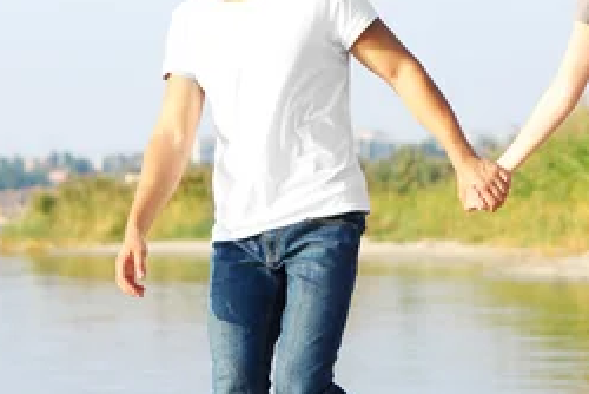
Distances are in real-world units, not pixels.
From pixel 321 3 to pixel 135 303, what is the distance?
17.7 m

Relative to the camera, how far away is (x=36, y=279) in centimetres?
3125

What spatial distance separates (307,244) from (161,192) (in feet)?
2.24

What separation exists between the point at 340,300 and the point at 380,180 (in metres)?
34.2

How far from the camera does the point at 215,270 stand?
5.43m

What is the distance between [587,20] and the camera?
5616 millimetres

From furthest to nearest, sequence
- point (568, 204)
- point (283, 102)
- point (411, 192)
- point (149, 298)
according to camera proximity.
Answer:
1. point (411, 192)
2. point (568, 204)
3. point (149, 298)
4. point (283, 102)

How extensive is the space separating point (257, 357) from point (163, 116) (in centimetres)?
75

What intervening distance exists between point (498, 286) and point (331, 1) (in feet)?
58.5

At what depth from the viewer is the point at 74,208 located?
4741 centimetres

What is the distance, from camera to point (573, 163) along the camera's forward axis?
90.9ft

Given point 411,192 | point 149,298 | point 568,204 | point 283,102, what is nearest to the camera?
point 283,102

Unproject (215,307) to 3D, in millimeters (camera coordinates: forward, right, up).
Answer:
(5448, -214, -300)

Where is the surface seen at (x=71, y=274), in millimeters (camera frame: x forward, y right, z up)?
(32248, -3560, -1242)

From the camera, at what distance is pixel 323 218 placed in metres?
5.27

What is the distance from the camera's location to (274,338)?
547 centimetres

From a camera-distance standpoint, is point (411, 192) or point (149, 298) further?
point (411, 192)

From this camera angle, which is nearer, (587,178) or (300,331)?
(300,331)

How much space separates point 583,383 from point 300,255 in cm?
756

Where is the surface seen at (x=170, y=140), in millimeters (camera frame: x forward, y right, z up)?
(5669, -349, 160)

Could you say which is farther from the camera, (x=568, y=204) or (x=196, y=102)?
(x=568, y=204)

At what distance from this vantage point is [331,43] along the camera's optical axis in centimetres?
533

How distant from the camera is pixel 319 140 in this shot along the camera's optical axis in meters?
5.30
